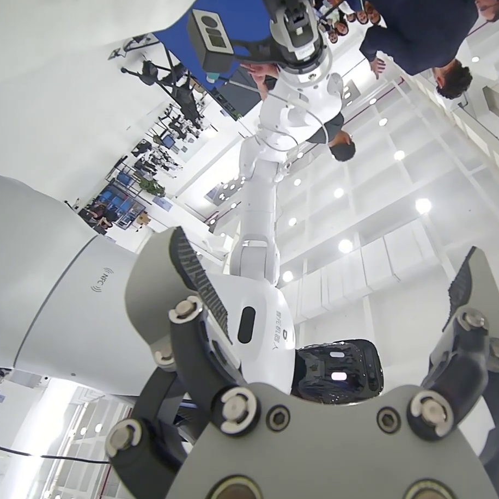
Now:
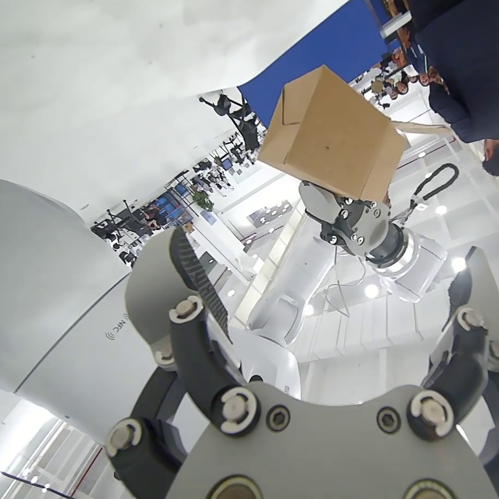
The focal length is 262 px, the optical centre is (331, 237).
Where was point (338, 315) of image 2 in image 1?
[318, 274]
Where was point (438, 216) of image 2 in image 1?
[397, 162]
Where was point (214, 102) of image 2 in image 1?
[138, 71]
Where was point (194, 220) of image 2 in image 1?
[147, 209]
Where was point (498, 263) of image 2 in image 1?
[457, 197]
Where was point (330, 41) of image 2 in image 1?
out of view
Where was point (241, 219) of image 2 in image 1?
[199, 200]
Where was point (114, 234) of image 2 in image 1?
hidden
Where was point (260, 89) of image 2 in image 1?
[189, 41]
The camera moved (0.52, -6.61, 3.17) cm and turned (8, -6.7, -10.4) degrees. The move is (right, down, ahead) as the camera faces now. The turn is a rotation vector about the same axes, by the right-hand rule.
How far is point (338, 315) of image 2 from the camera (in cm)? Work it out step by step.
In image 1: (318, 274)
Lens distortion: small
Corrected for the turn = (318, 274) rotated by (-8, 6.7, 10.4) degrees = (339, 312)
Shift in y = 312 − 315 = -3 px, too small to triangulate
Depth ≈ 636.7 cm
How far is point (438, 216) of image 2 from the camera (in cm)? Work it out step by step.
In image 1: (397, 162)
Lens distortion: small
Corrected for the turn = (397, 162) rotated by (-8, 6.7, 10.4) degrees = (438, 214)
Shift in y = 214 − 216 = -2 px, too small to triangulate
Depth ≈ 674.4 cm
